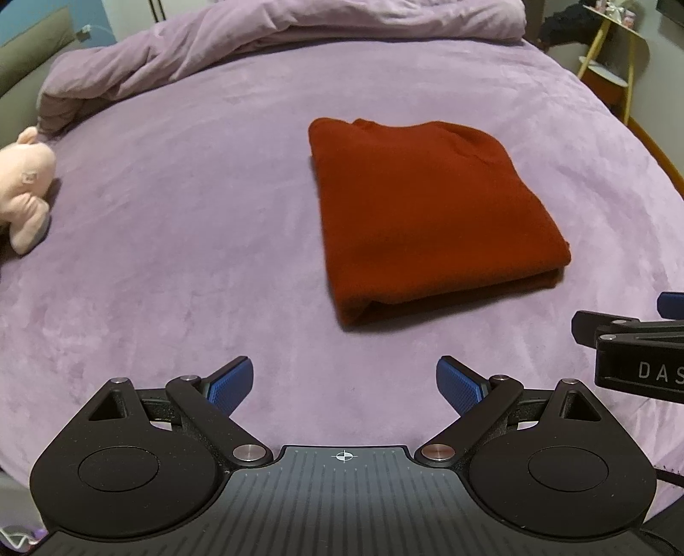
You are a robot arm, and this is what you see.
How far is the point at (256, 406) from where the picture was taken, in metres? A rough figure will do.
I'd say 0.23 m.
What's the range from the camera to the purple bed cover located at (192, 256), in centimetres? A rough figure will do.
The depth is 33 cm.
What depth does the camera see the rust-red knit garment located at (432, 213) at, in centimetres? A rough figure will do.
It's roughly 26 cm from the lens.
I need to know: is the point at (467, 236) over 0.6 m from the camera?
nope
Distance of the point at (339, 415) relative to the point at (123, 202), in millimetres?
Looks like 448 mm.
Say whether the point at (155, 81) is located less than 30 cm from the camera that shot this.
nope
